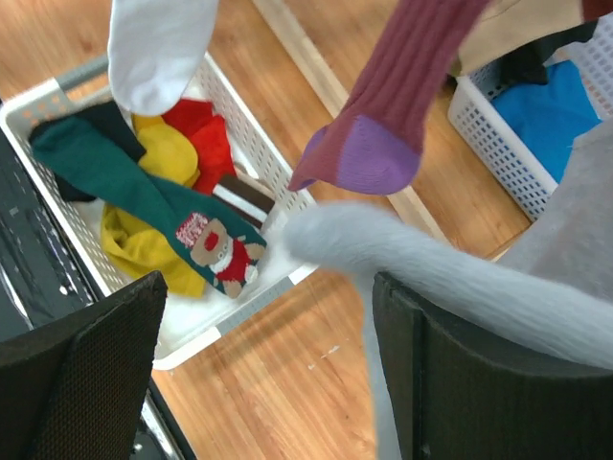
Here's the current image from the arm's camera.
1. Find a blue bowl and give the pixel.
I don't see a blue bowl.
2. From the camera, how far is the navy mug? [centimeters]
I can't spot any navy mug.
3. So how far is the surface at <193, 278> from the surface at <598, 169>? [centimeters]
I'd say 35.8 cm.
